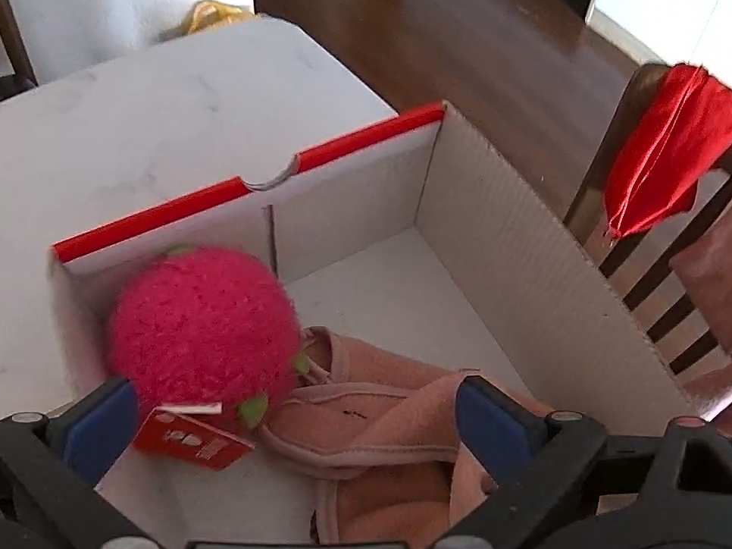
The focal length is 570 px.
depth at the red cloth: 46 cm
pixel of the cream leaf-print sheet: no cream leaf-print sheet in view
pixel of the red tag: (190, 438)
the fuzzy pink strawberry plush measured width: 9 cm
